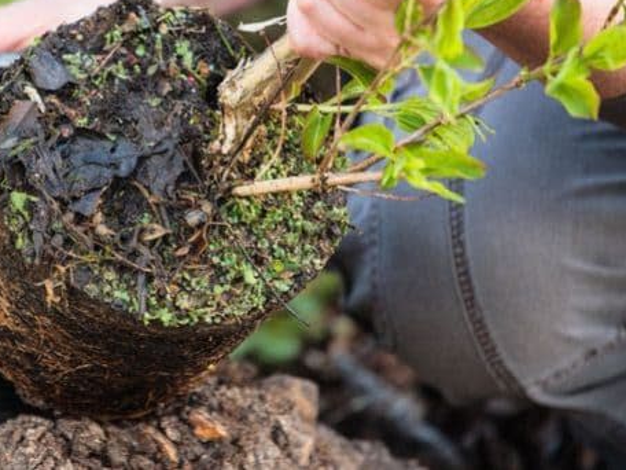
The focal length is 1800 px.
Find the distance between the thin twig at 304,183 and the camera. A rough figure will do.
93 centimetres.

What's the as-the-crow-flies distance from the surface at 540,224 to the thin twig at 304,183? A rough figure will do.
33 centimetres.

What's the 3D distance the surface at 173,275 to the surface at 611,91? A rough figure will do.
26 centimetres.

